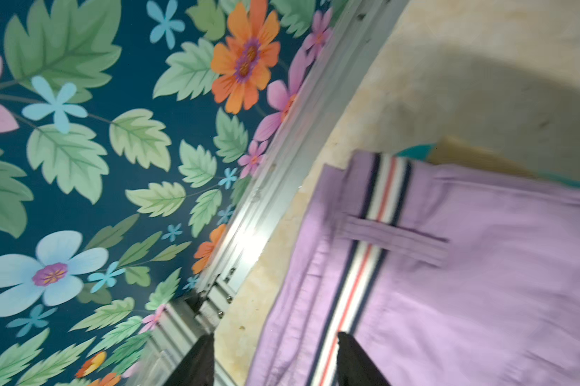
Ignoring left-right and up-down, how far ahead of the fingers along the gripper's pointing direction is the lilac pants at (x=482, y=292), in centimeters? 3.3 centimeters ahead.
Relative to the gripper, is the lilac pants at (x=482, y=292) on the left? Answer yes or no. No
